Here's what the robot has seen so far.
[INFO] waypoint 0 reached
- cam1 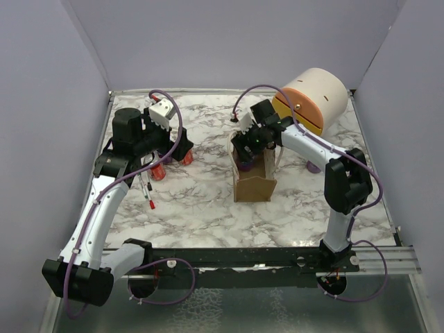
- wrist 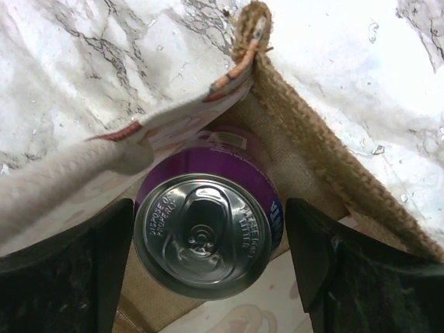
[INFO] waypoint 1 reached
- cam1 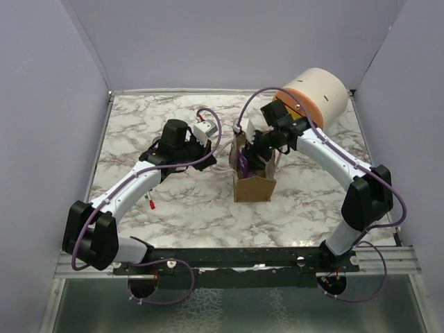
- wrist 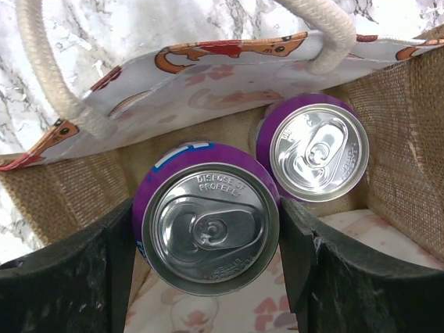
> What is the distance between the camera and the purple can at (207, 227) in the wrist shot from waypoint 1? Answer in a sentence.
The camera is 118 mm from the purple can at (207, 227) in the wrist shot from waypoint 1.
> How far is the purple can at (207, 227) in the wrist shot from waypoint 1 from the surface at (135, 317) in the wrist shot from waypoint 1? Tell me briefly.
Around 134 mm.
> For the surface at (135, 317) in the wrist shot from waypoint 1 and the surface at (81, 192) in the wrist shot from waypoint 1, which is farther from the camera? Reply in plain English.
The surface at (135, 317) in the wrist shot from waypoint 1, by depth.
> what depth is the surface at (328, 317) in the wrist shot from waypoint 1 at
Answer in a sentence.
It's roughly 78 mm from the lens.
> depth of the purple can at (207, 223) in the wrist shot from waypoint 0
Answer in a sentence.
It's 116 mm away.
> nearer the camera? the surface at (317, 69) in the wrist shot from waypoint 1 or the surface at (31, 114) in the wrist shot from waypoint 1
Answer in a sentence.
The surface at (317, 69) in the wrist shot from waypoint 1 is nearer.
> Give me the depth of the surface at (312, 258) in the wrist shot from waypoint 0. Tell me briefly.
About 107 mm.
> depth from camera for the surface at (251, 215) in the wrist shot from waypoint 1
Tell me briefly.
Close to 120 mm.
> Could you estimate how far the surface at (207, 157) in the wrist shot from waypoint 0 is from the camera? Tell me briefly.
Roughly 120 mm.
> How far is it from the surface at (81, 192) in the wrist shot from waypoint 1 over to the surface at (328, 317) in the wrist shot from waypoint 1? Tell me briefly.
About 152 mm apart.
